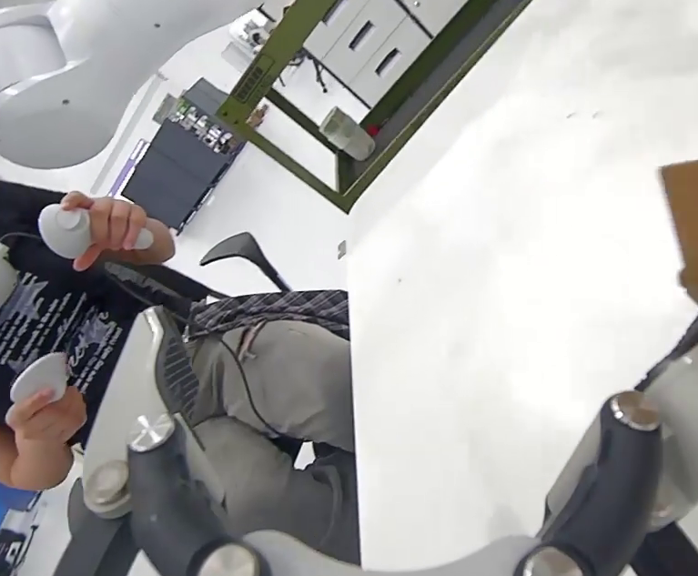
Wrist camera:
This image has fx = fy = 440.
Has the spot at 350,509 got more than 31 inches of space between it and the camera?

no

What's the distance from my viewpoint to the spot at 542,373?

8.0 inches

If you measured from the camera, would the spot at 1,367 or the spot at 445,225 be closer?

the spot at 445,225

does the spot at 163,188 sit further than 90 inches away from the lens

yes

